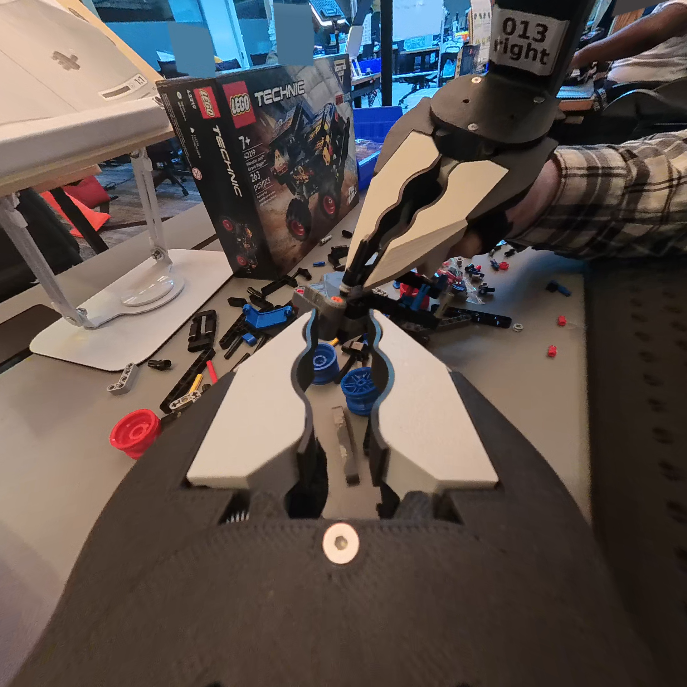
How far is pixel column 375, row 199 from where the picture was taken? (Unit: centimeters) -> Its depth is about 16.5cm.
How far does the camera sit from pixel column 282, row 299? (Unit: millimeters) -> Estimated at 332mm.
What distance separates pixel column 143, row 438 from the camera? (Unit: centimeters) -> It's about 20.0cm away.
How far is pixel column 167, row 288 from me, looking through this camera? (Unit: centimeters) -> 35.6cm or so.
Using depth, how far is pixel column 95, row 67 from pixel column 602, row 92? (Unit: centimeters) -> Roughly 182.4cm.
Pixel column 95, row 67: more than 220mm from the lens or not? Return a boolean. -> True
